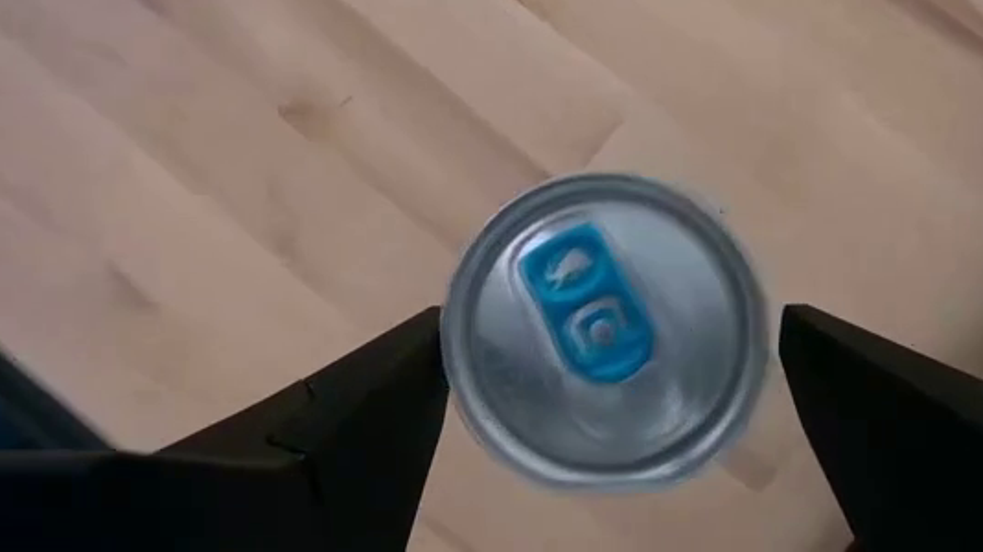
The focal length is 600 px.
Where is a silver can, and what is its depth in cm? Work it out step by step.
Location: (606, 346)
Endpoints: (442, 332), (764, 332)
Size in pixels = 764 − 442 = 322 px
Actual size ≈ 5.0 cm
Distance from the camera = focal length × actual size ÷ size in pixels = 600 × 5.0 ÷ 322 = 9.3 cm
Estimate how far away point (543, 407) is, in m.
0.09
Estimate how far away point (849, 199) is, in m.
0.22
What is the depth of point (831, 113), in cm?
22.1
